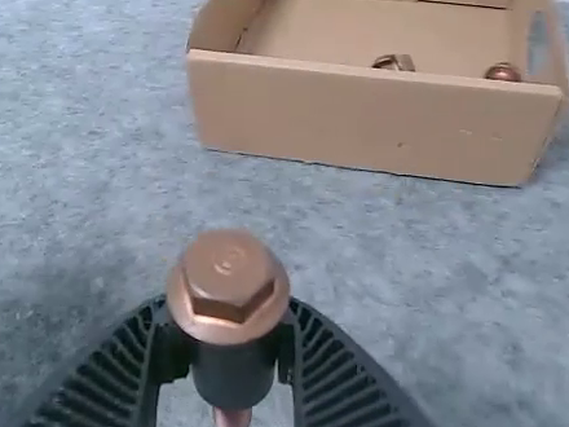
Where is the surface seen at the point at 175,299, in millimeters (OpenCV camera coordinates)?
(-21, 17, 112)

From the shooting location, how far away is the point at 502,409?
9.88 inches

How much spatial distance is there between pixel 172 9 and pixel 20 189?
7.91 inches

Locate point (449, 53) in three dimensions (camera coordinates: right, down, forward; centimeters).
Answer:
(11.5, -11.2, 41.1)

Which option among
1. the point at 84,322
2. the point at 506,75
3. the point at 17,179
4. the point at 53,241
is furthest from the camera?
the point at 506,75

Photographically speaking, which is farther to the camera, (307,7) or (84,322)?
(307,7)

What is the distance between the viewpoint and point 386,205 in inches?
12.65

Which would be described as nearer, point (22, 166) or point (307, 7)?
point (22, 166)

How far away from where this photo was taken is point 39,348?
267mm

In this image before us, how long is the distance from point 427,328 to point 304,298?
58 millimetres

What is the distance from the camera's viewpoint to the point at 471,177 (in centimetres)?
32.6

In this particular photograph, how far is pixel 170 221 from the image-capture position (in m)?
0.314

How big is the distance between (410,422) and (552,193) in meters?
0.272

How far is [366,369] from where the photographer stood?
102 mm

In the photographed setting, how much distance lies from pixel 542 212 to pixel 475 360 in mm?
100

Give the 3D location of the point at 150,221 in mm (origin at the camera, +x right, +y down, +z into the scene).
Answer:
(-73, 5, 314)

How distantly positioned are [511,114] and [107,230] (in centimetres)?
21.4

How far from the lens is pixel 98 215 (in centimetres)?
31.6

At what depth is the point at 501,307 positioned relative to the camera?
0.922ft

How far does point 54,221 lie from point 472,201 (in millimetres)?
228

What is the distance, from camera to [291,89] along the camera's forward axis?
11.91 inches

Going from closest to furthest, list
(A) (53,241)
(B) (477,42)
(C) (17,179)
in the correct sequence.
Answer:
(A) (53,241)
(C) (17,179)
(B) (477,42)

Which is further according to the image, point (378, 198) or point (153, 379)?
point (378, 198)
